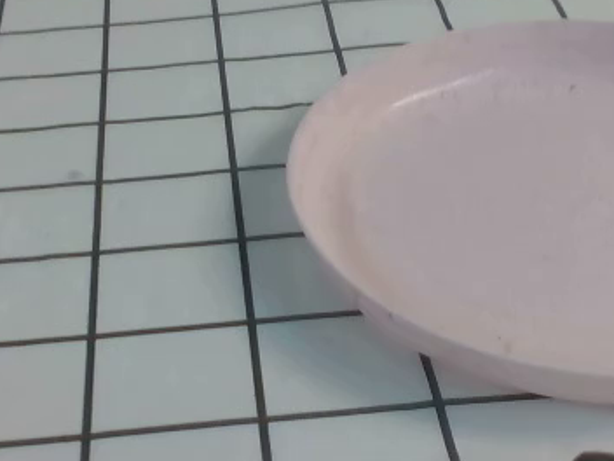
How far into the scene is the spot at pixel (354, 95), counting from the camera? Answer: about 15.1 inches
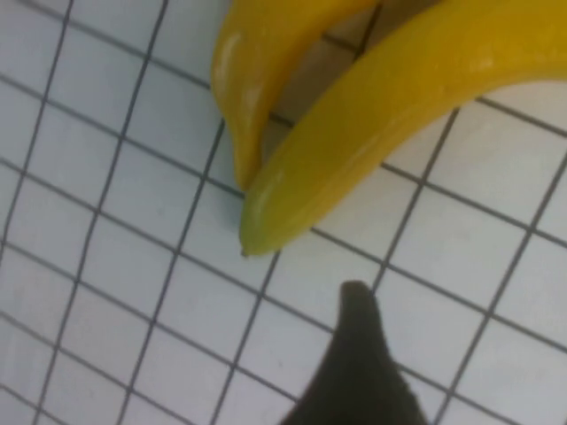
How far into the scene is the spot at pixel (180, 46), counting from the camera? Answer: about 10.4 inches
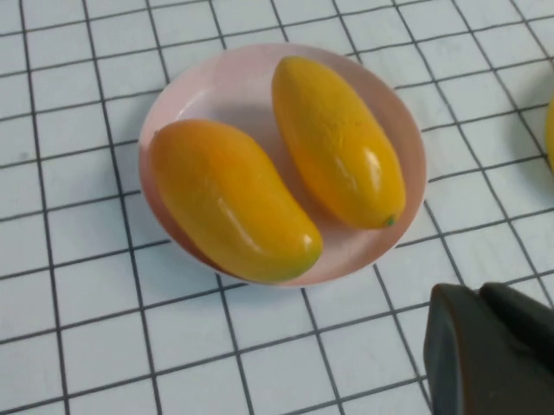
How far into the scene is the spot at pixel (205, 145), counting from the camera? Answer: about 11.3 inches
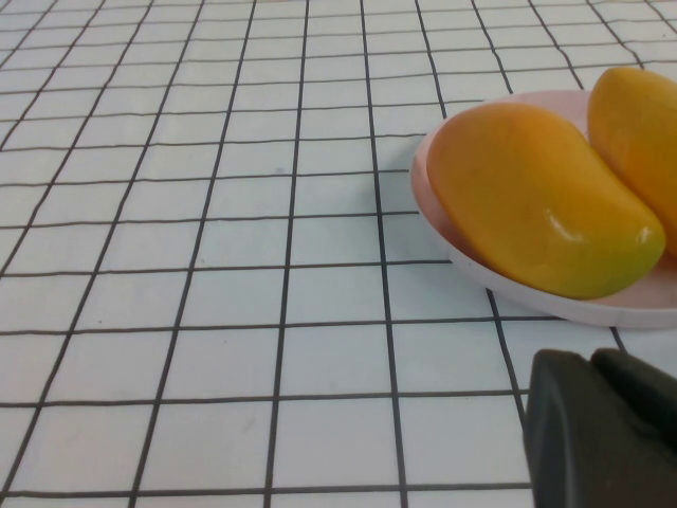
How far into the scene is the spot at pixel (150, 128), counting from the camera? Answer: about 17.0 inches
